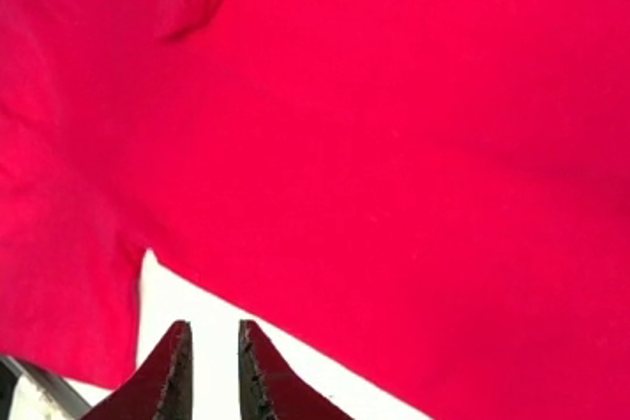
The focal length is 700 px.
The lateral shift required before the jaws line up with the t-shirt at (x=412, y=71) is 3.6 inches right.
In this image, the depth of the t-shirt is roughly 13.1 inches.
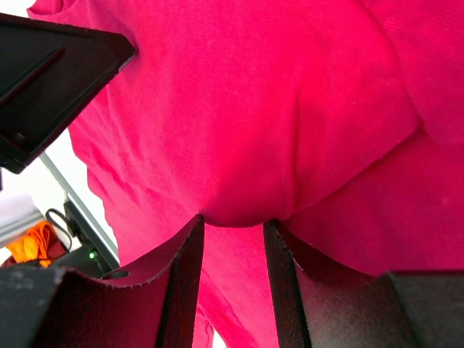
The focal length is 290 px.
The lateral shift required before the jaws line up with the t-shirt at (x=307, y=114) is 1.1 inches right.
In this image, the depth of the t-shirt is roughly 4.1 inches.
